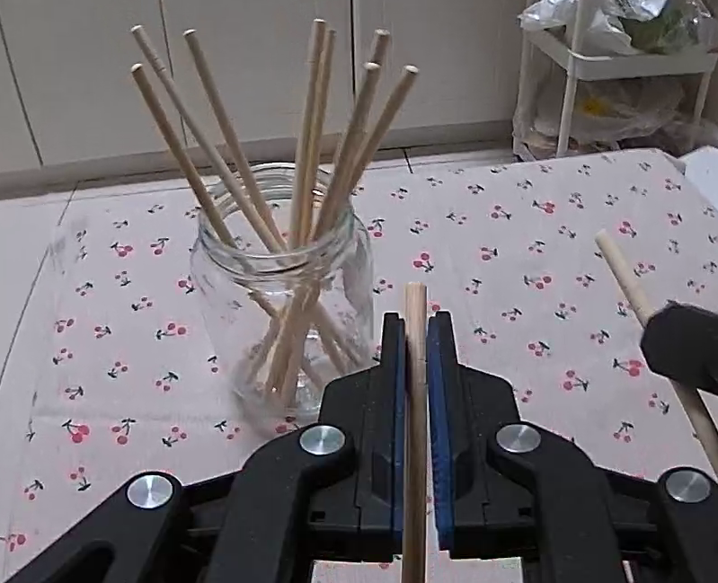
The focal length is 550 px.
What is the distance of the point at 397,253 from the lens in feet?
1.257

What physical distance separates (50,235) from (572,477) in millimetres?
1232

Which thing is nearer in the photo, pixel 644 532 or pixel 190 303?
pixel 644 532

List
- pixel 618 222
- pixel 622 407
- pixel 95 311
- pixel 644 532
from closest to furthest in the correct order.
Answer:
pixel 644 532 < pixel 622 407 < pixel 95 311 < pixel 618 222

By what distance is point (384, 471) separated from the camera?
0.271ft

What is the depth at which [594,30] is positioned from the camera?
0.783 m

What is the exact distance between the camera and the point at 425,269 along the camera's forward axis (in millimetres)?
372

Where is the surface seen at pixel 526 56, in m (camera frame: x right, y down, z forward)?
(0.333, -0.465, 1.002)

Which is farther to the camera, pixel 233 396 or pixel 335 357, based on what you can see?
pixel 233 396

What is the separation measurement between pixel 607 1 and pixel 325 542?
93.7 cm

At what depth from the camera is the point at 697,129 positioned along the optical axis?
3.186 ft

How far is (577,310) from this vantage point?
1.106 ft

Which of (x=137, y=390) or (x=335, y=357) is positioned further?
(x=137, y=390)

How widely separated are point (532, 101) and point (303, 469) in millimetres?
1123

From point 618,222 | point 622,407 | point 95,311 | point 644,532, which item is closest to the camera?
point 644,532

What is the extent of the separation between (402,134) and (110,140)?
2.164ft

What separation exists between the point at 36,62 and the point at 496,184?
1020 millimetres

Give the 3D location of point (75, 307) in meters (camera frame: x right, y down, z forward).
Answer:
(-0.195, 0.018, 0.349)

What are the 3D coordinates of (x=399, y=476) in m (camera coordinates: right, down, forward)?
(0.006, 0.029, 0.083)

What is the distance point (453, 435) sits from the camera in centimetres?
8.6

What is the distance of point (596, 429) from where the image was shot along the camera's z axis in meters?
0.277

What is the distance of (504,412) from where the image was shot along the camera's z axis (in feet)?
0.311

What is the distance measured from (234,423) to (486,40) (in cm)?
97.2
